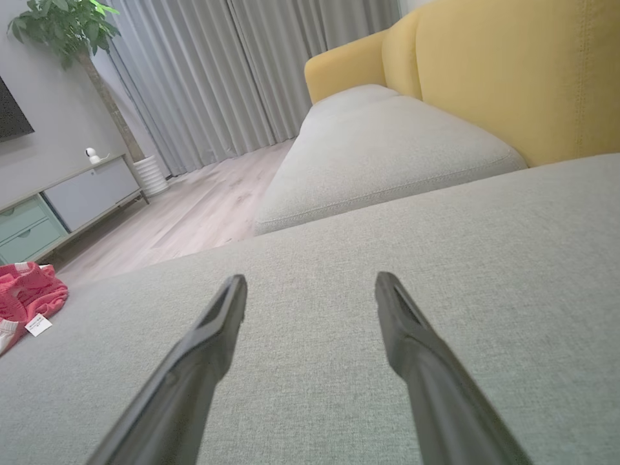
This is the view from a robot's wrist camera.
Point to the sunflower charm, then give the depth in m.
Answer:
I can't find the sunflower charm in this picture.
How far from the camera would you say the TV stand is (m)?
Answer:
Looks like 1.89 m.
